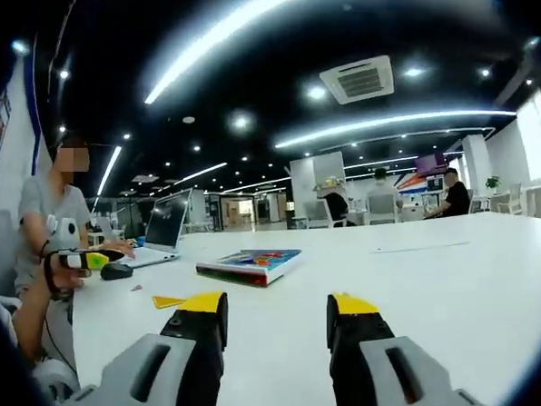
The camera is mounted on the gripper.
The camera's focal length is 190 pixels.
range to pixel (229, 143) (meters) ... 3.61
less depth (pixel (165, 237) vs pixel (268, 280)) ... pixel (268, 280)
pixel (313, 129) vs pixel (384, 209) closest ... pixel (384, 209)
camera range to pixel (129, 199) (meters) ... 4.67
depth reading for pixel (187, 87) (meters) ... 2.02
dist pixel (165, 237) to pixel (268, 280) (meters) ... 0.50
